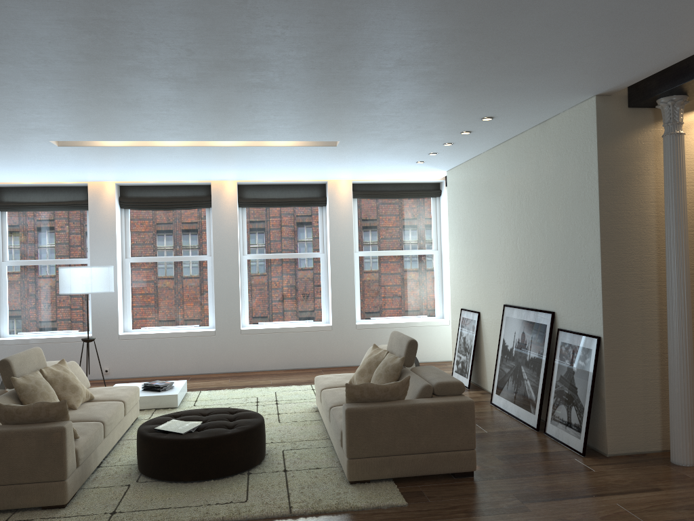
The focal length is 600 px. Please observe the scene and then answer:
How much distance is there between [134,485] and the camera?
15.0 ft

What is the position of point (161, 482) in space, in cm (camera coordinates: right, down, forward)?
(-142, 170, 460)

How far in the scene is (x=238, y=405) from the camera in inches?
280

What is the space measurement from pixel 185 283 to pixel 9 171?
9.80 feet

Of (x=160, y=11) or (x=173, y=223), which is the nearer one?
(x=160, y=11)

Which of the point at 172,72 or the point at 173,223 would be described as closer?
the point at 172,72

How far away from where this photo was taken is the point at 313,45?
3680mm

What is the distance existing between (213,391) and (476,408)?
3.44 meters

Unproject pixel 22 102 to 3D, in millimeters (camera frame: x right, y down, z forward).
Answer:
(-2552, -1243, 4720)

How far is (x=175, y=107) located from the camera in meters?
5.01

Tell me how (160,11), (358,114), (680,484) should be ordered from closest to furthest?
(160,11) < (680,484) < (358,114)

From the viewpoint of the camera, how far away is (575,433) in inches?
203

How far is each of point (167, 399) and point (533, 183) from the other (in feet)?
15.6

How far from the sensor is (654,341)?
5.04 meters

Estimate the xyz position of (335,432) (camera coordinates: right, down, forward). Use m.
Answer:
(-0.09, 1.42, 4.98)

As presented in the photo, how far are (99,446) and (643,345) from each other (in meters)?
4.62

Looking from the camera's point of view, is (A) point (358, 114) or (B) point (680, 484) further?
(A) point (358, 114)

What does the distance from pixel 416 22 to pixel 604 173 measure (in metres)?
2.46

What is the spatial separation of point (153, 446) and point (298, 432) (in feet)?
5.35

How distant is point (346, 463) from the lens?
14.6 feet

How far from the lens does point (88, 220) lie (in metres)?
9.51

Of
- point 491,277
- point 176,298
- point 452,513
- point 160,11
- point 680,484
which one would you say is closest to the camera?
point 160,11

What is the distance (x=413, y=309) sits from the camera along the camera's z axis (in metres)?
10.2
